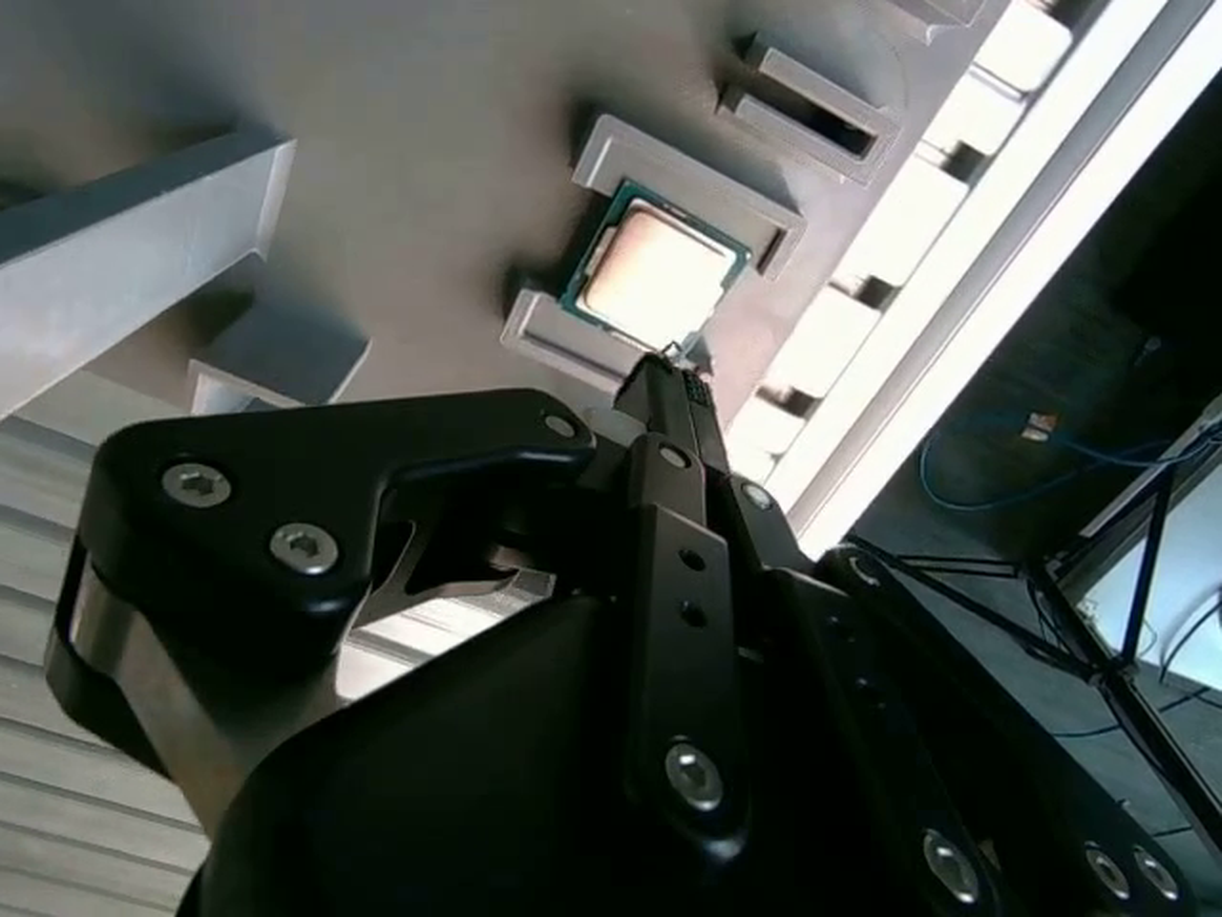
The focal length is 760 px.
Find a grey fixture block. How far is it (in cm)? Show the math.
Location: (617, 153)
Edges: (586, 145), (793, 248)
Size in the image = sqrt((793 - 586)^2 + (248 - 145)^2) = 231 px
Physical size: about 5.7 cm
Depth = focal length * physical size / size in the image = 760 * 5.7 / 231 = 18.8 cm
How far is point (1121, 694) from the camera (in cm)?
97.1
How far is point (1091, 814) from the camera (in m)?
0.084
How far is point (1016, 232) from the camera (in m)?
0.206
